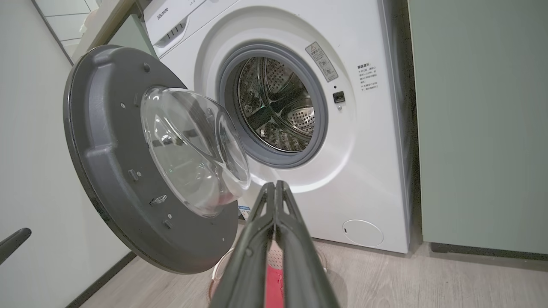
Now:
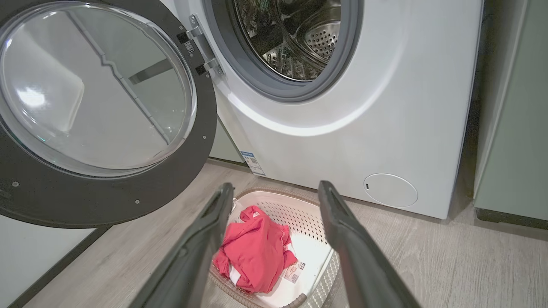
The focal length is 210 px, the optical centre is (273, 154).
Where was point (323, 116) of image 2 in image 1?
[306, 177]
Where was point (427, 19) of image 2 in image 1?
[364, 124]
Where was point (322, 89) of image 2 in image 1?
[305, 159]
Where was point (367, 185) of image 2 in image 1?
[345, 230]
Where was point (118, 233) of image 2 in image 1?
[111, 295]
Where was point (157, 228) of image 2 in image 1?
[155, 286]
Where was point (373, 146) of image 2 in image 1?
[345, 199]
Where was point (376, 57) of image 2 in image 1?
[338, 141]
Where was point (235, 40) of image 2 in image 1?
[238, 122]
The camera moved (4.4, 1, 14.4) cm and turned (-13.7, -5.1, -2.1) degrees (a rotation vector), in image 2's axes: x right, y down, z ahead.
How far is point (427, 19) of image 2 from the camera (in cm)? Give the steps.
Match in image 1: (364, 124)
Lens distortion: too large to triangulate
Depth by eye ≈ 23.9 cm
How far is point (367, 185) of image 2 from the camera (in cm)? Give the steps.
Match in image 1: (345, 230)
Lens distortion: small
Corrected for the turn = (345, 230) rotated by (13.7, 5.1, 2.1) degrees = (360, 181)
Parallax in x = 360 - 367 = -7 px, too small to triangulate
Depth by eye ≈ 49.8 cm
